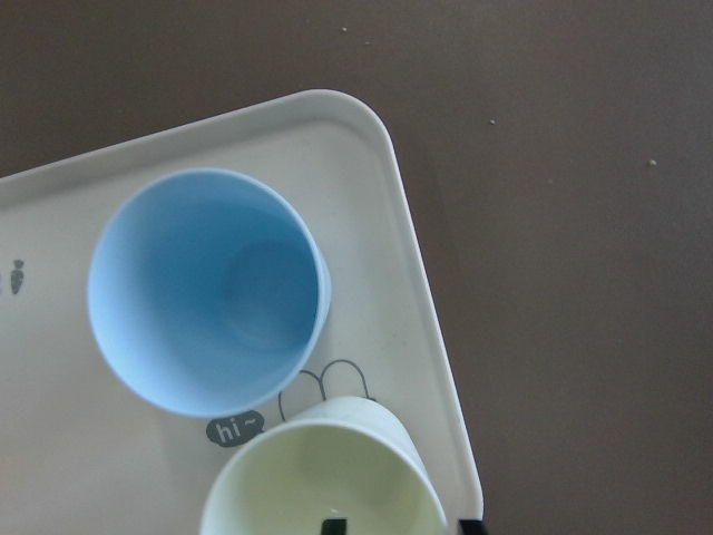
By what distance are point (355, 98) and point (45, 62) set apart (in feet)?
0.524

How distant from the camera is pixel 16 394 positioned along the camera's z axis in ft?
0.830

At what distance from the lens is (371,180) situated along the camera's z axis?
0.786 ft

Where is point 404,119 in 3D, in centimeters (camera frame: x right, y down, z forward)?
(2.2, -6.8, 24.1)

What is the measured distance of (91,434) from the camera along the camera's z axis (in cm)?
24.9

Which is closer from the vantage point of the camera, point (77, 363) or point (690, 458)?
point (690, 458)

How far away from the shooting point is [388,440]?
0.200m

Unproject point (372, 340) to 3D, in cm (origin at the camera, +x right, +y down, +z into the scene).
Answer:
(0.7, 3.4, 23.7)

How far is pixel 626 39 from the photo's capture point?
0.764 ft

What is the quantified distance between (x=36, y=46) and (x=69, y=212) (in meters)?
0.088

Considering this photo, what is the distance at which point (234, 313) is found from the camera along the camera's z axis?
0.794 feet

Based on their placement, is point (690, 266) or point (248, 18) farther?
point (248, 18)

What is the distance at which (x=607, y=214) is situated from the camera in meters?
0.231

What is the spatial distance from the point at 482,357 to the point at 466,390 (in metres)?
0.017

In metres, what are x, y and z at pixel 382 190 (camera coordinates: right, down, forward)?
(0.011, -0.035, 0.239)

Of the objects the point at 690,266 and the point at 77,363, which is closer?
the point at 690,266

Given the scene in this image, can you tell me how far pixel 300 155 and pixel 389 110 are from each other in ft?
0.154

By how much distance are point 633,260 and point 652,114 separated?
2.61 inches

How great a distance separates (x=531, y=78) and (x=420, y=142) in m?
0.058

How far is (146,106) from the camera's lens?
253 mm

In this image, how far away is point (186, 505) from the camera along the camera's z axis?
0.243m
